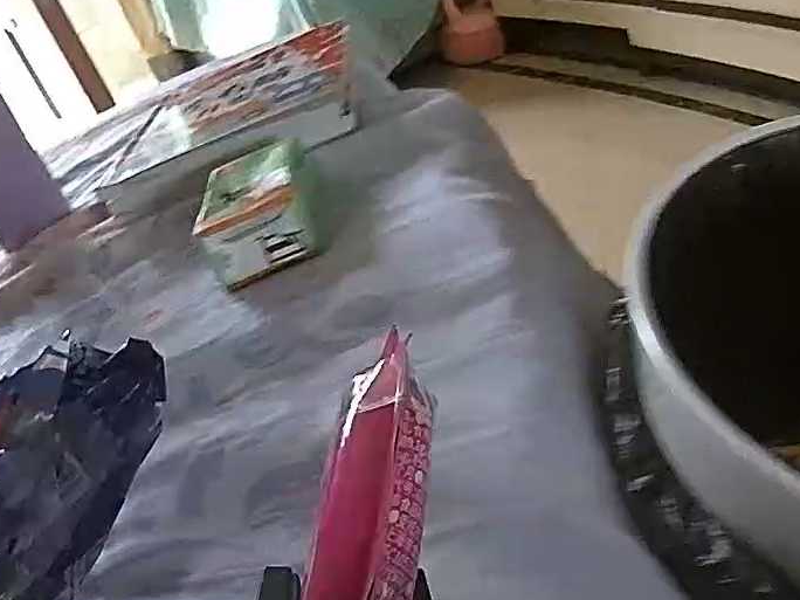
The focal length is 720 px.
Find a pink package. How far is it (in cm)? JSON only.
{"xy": [367, 537], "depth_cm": 8.8}
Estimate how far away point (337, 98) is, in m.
0.372
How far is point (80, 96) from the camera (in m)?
2.427
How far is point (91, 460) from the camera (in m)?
0.170
